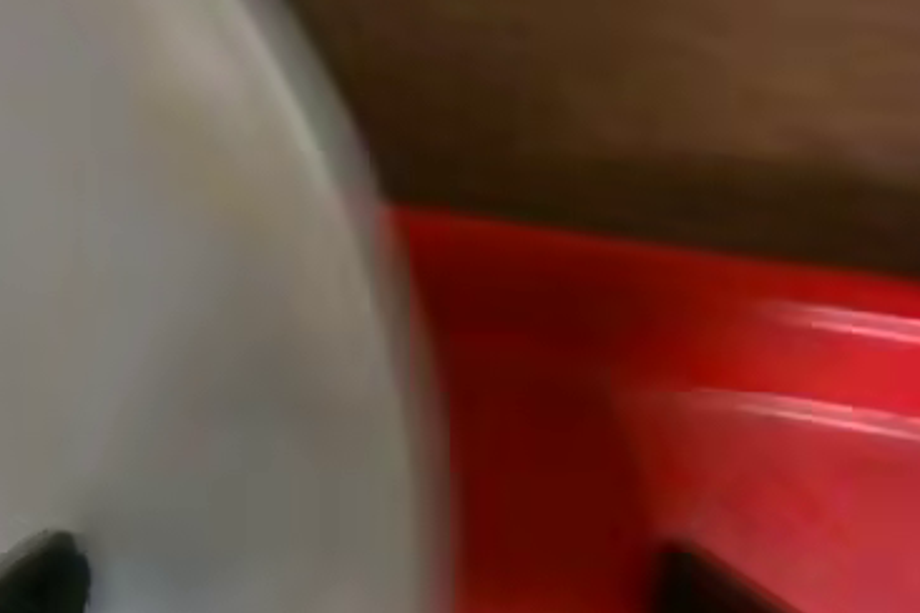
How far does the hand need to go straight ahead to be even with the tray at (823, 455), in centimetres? approx. 0.9 centimetres
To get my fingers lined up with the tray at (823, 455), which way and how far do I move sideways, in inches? right: 2.2 inches
